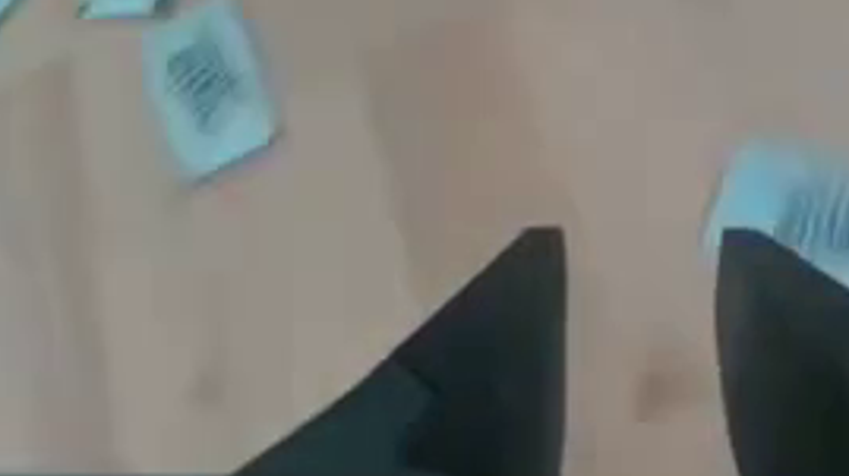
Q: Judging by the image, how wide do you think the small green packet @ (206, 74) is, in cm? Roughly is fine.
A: About 3 cm across.
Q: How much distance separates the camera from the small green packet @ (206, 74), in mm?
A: The camera is 314 mm from the small green packet @ (206, 74).
